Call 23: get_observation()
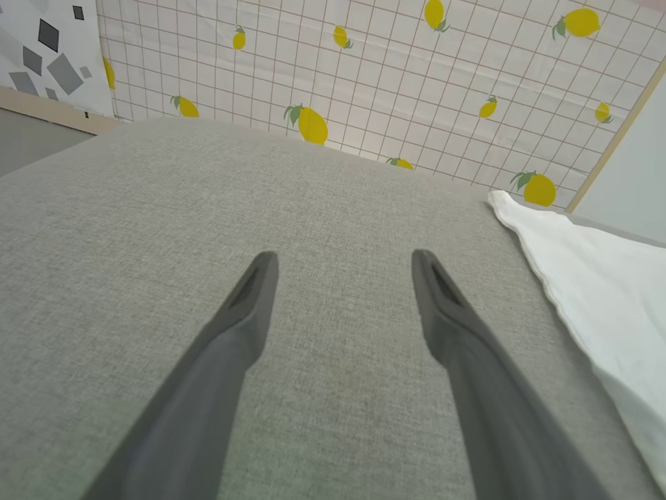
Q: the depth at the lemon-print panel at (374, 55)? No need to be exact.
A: approx. 72 cm
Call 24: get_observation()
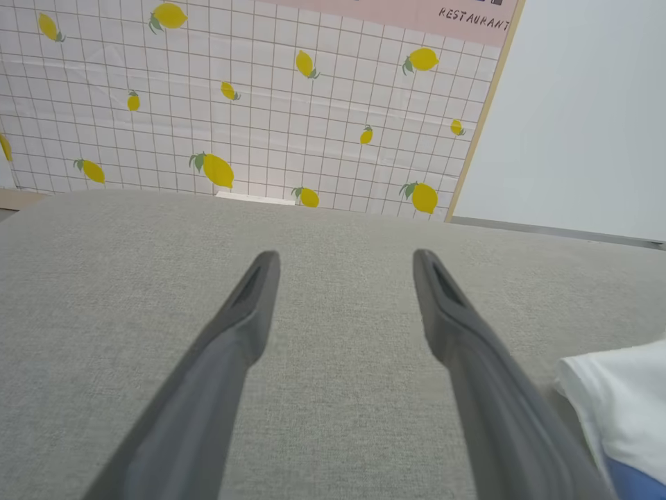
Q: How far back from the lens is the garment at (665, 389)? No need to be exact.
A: approx. 21 cm
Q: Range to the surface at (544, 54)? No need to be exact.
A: approx. 92 cm
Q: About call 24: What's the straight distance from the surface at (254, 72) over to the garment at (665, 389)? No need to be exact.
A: approx. 87 cm
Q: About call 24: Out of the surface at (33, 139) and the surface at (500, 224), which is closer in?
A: the surface at (33, 139)
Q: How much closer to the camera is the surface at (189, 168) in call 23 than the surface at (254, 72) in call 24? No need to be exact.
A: 52 cm
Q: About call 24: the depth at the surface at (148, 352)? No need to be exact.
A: approx. 22 cm
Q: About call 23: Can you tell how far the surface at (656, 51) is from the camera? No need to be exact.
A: approx. 61 cm
